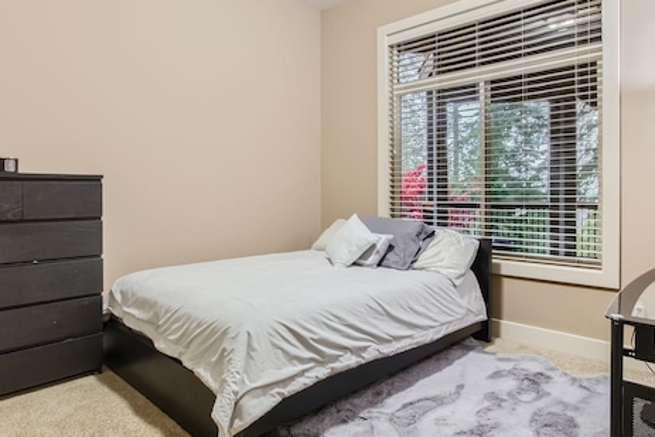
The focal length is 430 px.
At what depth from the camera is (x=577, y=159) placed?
272 centimetres

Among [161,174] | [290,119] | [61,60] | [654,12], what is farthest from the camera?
[290,119]

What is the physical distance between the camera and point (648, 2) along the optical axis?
93.4 inches

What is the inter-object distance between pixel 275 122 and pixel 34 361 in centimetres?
253

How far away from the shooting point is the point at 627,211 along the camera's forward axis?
2.53 m

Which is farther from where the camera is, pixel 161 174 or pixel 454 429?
pixel 161 174

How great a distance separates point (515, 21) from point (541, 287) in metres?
1.89

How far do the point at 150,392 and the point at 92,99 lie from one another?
1.94m

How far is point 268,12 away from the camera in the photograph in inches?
153

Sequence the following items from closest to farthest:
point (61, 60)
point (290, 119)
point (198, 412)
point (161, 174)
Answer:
point (198, 412) < point (61, 60) < point (161, 174) < point (290, 119)

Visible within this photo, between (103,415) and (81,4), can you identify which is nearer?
(103,415)

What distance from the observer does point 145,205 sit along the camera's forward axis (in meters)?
3.21

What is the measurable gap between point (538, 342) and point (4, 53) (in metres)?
3.84

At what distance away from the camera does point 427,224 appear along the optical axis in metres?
3.57

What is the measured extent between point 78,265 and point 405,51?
2935 millimetres

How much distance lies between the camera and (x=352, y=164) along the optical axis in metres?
4.08

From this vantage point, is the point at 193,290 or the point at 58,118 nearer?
the point at 193,290

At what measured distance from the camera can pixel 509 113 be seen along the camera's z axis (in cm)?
304

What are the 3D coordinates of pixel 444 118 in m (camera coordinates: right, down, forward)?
(0.97, -0.83, 3.45)

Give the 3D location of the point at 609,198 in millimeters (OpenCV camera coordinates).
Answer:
(1739, -124, 2572)

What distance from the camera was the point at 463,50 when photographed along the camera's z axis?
3260 millimetres

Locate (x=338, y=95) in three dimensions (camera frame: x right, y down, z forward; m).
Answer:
(0.12, -1.22, 4.18)

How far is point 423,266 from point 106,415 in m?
1.95
